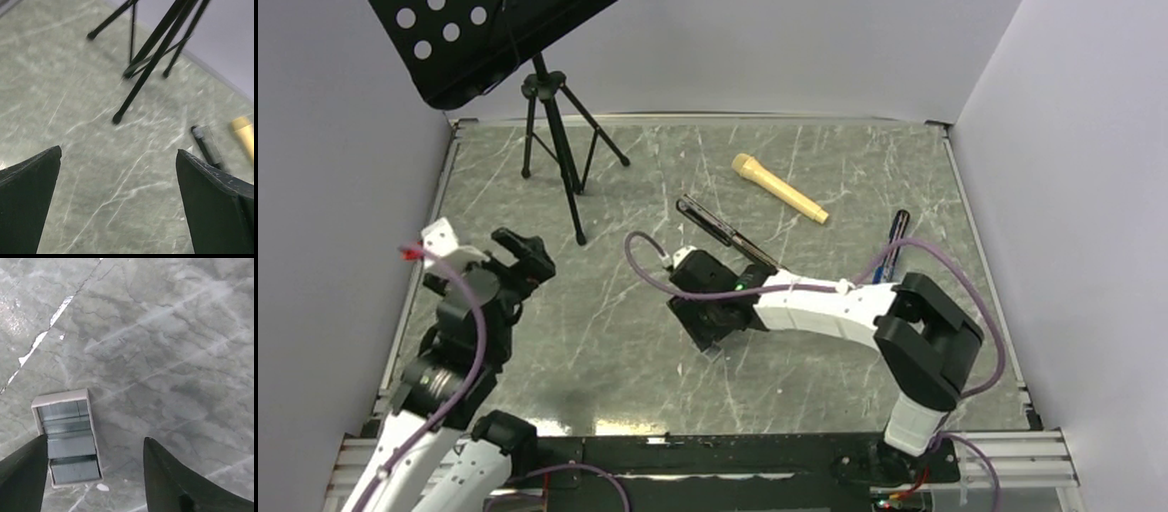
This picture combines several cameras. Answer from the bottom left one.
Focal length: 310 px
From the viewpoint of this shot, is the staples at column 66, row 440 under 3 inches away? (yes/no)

No

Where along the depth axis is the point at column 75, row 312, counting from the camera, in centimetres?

15.8

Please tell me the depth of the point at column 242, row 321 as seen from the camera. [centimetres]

16.5

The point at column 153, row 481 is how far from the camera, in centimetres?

11.0

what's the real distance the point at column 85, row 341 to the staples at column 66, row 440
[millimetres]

54

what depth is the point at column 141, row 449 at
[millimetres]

186

